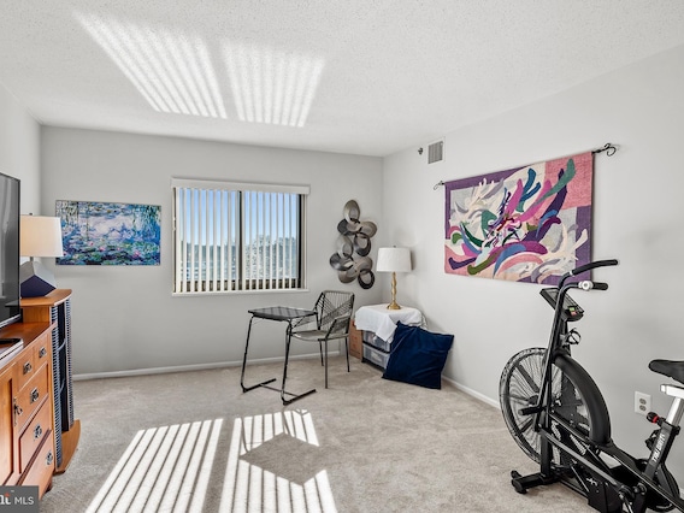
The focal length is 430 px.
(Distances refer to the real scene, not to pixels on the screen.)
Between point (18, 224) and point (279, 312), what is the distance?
2.12 meters

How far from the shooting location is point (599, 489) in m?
2.13

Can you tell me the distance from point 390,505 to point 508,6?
100 inches

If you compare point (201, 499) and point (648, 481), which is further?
point (201, 499)

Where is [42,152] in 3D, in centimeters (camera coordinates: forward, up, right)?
(405, 99, -286)

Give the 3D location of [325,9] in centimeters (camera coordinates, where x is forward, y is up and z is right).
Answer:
(204, 119, -8)

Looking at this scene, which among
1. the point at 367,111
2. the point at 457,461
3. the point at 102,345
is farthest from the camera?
the point at 102,345

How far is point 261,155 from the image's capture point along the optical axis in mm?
4860

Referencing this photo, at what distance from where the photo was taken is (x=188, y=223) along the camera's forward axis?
4608mm

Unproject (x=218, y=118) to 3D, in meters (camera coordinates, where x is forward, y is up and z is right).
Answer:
(3.78, 1.23, -1.10)

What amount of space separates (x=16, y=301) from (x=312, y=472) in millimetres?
1869

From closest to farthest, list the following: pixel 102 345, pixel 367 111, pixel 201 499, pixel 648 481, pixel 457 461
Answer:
pixel 648 481 → pixel 201 499 → pixel 457 461 → pixel 367 111 → pixel 102 345

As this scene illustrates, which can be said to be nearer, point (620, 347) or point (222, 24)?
point (222, 24)

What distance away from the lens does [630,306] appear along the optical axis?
2.59m

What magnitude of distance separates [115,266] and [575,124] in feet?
14.0

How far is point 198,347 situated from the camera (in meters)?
4.62

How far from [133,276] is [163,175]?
1093 millimetres

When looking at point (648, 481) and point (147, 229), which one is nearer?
point (648, 481)

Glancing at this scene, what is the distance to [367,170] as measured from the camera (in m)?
5.39

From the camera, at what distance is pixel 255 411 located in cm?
346

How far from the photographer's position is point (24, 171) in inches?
139

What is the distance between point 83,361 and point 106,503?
2.45 m

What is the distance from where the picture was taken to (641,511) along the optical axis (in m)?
1.95
